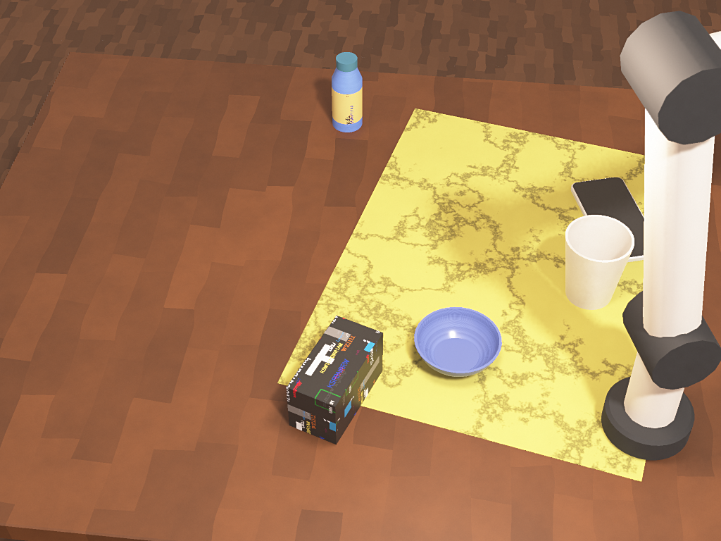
(1) Quick one: depth of the bowl located at column 458, row 341?
Solution: 1.36 m.
(2) Compute the norm of the vector from the point at column 600, row 244 to the cup located at column 593, row 275.
Solution: 0.07 m.
(3) How far away does the point at column 600, row 244 sit from the point where this was shot?
Solution: 1.40 m.
(4) Who's closer to the camera, the bottle located at column 346, row 94 or the box located at column 335, row 379?
Solution: The box.
(5) Length of the straight line joining the point at column 717, row 150 and the box located at column 335, row 379?
Solution: 0.72 m.
(6) the cup located at column 593, row 275 vs the point at column 717, row 150, which is further away
Solution: The point at column 717, row 150.
(7) Compute the depth of the point at column 615, row 227 in camera coordinates.
Solution: 1.38 m.
